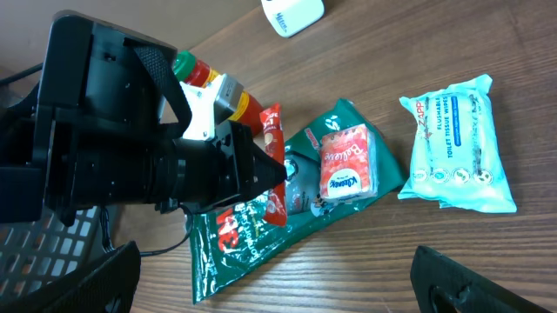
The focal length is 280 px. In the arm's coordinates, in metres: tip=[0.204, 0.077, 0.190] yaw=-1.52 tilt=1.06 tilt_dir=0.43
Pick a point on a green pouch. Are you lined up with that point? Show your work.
Green pouch: at (235, 242)
Going straight down, the gripper lands at: (405, 293)
Error right in the image ~ -0.185 m
Error up in the image ~ 0.061 m
Image right, in the arm's axes = (cos(yaw), sin(yaw)) = (cos(-1.52), sin(-1.52)) = (0.051, -0.999)
Image up, in the arm's axes = (-sin(yaw), cos(yaw)) = (0.999, 0.051)
Move = error right * image right + error up * image up = -0.185 * (0.051, -0.999) + 0.061 * (0.999, 0.051) = (0.052, 0.188) m
Goal = tip + move = (0.204, 0.077) + (0.052, 0.188) = (0.256, 0.265) m
Length of the move = sqrt(0.052**2 + 0.188**2) = 0.195 m
Lined up (within 0.02 m)? 0.195 >= 0.02, so no
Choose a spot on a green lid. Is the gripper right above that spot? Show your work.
Green lid: at (186, 60)
Going straight down, the gripper lands at: (405, 293)
Error right in the image ~ -0.167 m
Error up in the image ~ 0.248 m
Image right, in the arm's axes = (cos(yaw), sin(yaw)) = (cos(-1.52), sin(-1.52)) = (0.051, -0.999)
Image up, in the arm's axes = (-sin(yaw), cos(yaw)) = (0.999, 0.051)
Move = error right * image right + error up * image up = -0.167 * (0.051, -0.999) + 0.248 * (0.999, 0.051) = (0.239, 0.179) m
Goal = tip + move = (0.204, 0.077) + (0.239, 0.179) = (0.443, 0.256) m
Length of the move = sqrt(0.239**2 + 0.179**2) = 0.299 m
Lined up (within 0.02 m)? 0.299 >= 0.02, so no
